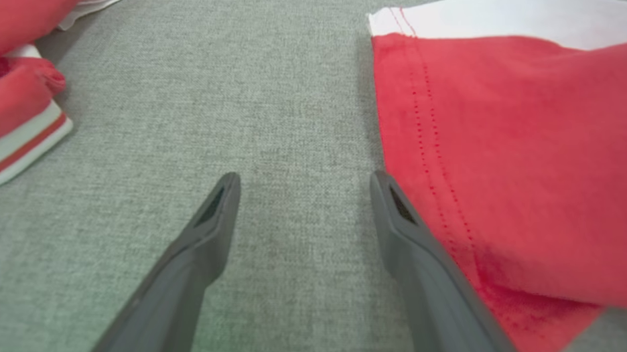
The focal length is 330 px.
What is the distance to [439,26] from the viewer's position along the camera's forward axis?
14.3 centimetres

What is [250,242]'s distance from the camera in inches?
3.92

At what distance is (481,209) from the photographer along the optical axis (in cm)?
10.4

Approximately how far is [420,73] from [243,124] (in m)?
0.072

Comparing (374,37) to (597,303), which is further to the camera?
(374,37)

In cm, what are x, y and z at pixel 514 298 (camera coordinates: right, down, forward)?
(5.7, 3.5, 9.4)

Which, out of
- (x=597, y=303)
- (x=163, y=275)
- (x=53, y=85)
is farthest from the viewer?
(x=53, y=85)

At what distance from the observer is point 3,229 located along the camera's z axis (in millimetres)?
96

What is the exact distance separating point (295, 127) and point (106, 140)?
7.0cm

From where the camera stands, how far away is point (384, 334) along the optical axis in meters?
0.089

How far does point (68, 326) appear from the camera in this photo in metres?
0.084

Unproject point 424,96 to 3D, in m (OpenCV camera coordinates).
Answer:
(0.042, -0.030, 0.126)

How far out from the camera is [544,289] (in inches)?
3.60

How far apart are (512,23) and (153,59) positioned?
15.8 cm

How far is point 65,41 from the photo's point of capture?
0.149m

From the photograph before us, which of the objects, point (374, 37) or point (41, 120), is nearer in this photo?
point (41, 120)

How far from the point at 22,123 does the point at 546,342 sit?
16.9 cm
